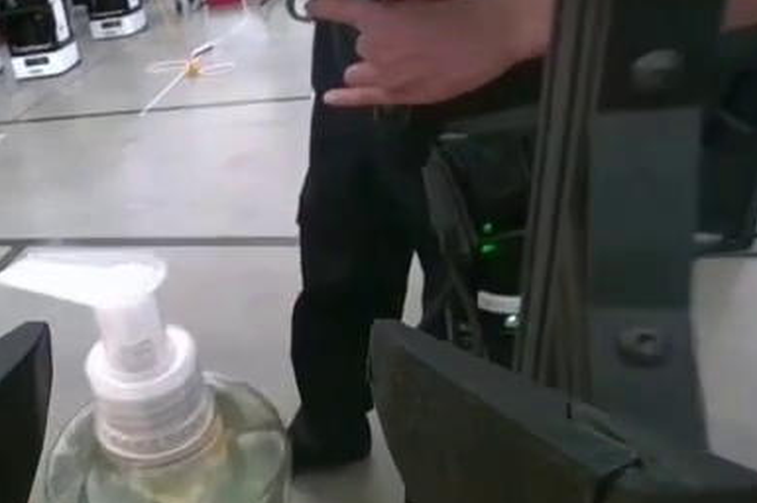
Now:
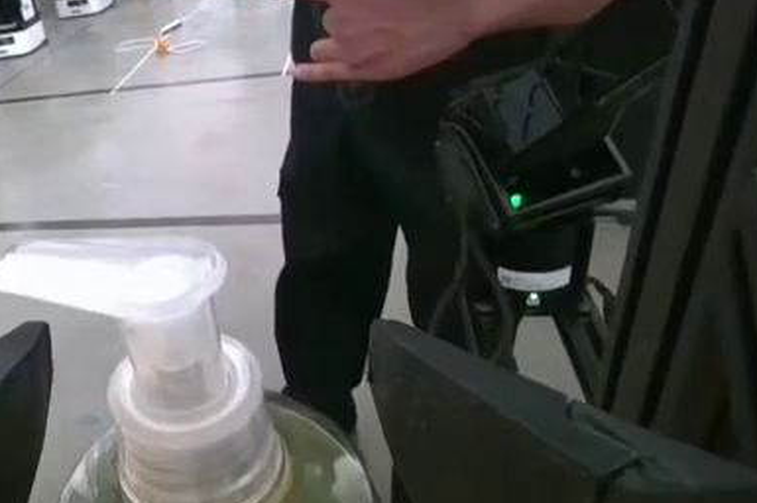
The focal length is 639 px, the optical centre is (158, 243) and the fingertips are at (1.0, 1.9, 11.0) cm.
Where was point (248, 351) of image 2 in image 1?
[190, 335]
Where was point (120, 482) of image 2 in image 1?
[96, 435]
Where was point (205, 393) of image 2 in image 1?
[154, 362]
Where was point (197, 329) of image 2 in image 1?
[146, 313]
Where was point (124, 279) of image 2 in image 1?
[100, 277]
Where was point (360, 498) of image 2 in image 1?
[271, 450]
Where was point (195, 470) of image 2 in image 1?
[146, 416]
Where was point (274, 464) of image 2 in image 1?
[205, 418]
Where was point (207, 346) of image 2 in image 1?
[155, 327]
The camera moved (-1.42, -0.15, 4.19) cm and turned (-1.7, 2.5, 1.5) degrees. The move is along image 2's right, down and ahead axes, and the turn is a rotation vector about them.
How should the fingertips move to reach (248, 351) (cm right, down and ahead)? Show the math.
Match in image 1: (190, 335)
Lens distortion: small
With the camera's turn undone = (190, 335) rotated by (1.7, -2.5, -1.5) degrees = (164, 315)
Disparity in x = 164 − 248 = -84 px
Pixels from centre = 164 − 158 = 6 px
Depth = (focal length × move right − pixels from centre × move ahead) / disparity = (639 × (-1.42) − 6 × 4.19) / (-84) = (-907.38 − 25.14) / (-84) = -932.52 / (-84) = 11.1 cm
Right of the camera = (x − centre x) × depth / focal length = (248 − 158) × 11.1 / 639 = 1.6 cm
Down from the camera = (y − centre y) × depth / focal length = (351 − 243) × 11.1 / 639 = 1.9 cm
Offset = (right, down, depth) − fingertips = (1.6, 1.9, 11.1) − (1.0, 1.9, 11.0) = (0.6, 0.0, 0.1) cm
Between the fingers? yes
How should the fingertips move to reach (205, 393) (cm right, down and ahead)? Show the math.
Match in image 1: (154, 362)
Lens distortion: small
With the camera's turn undone = (154, 362) rotated by (1.7, -2.5, -1.5) degrees = (129, 343)
Disparity in x = 129 − 205 = -76 px
Pixels from centre = 129 − 158 = -29 px
Depth = (focal length × move right − pixels from centre × move ahead) / disparity = (639 × (-1.42) − (-29) × 4.19) / (-76) = (-907.38 − (-121.51)) / (-76) = -785.87 / (-76) = 10.3 cm
Right of the camera = (x − centre x) × depth / focal length = (205 − 158) × 10.3 / 639 = 0.8 cm
Down from the camera = (y − centre y) × depth / focal length = (393 − 243) × 10.3 / 639 = 2.4 cm
Offset = (right, down, depth) − fingertips = (0.8, 2.4, 10.3) − (1.0, 1.9, 11.0) = (-0.2, 0.5, -0.7) cm
Between the fingers? yes
